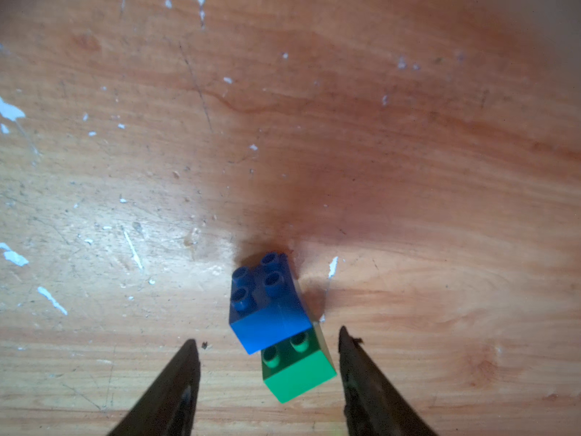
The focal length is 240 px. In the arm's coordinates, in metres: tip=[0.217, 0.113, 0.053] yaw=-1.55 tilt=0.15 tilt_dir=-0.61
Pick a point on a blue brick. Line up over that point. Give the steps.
Blue brick: at (268, 317)
Where the gripper would land: (268, 327)
Offset right in the image ≈ 0.000 m
Offset up in the image ≈ 0.005 m
Image right, in the arm's axes = (cos(yaw), sin(yaw)) = (cos(-1.55), sin(-1.55)) = (0.021, -1.000)
Image up, in the arm's axes = (-sin(yaw), cos(yaw)) = (1.000, 0.021)
Move = offset right × image right + offset up × image up = 0.000 × (0.021, -1.000) + 0.005 × (1.000, 0.021) = (0.005, 0.000) m
New position = tip + move = (0.217, 0.113) + (0.005, 0.000) = (0.222, 0.113) m
Distance to move = √(0.005² + 0.000²) = 0.005 m
Already lined up (within 0.02 m)? 0.005 < 0.02, so yes
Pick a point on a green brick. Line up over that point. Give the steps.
Green brick: at (297, 364)
Where the gripper would land: (268, 327)
Offset right in the image ≈ 0.014 m
Offset up in the image ≈ -0.022 m
Image right, in the arm's axes = (cos(yaw), sin(yaw)) = (cos(-1.55), sin(-1.55)) = (0.021, -1.000)
Image up, in the arm's axes = (-sin(yaw), cos(yaw)) = (1.000, 0.021)
Move = offset right × image right + offset up × image up = 0.014 × (0.021, -1.000) + (-0.022) × (1.000, 0.021) = (-0.022, -0.014) m
New position = tip + move = (0.217, 0.113) + (-0.022, -0.014) = (0.195, 0.099) m
Distance to move = √((-0.022)² + (-0.014)²) = 0.026 m
Already lined up (within 0.02 m)? 0.026 ≥ 0.02, so no
